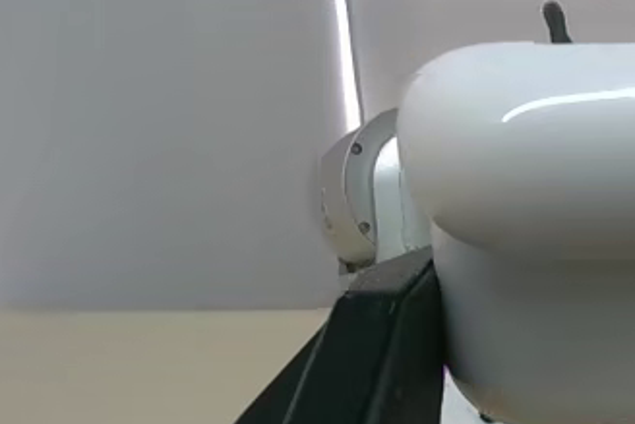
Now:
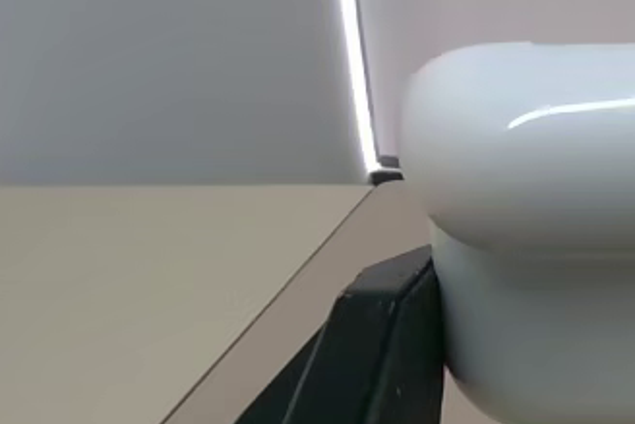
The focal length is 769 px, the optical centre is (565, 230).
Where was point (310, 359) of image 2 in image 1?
on the gripper
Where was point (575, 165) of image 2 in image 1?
moved
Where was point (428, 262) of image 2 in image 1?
on the gripper
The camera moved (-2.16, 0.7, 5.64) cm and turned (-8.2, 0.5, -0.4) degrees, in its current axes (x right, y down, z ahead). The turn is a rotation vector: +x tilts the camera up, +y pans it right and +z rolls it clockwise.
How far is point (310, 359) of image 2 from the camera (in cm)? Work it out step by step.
Match in image 1: it moves with the camera, so can't triangulate
Depth: about 7.2 cm
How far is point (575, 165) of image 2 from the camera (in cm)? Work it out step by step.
Match in image 1: it moved, so can't triangulate
Depth: about 7.3 cm
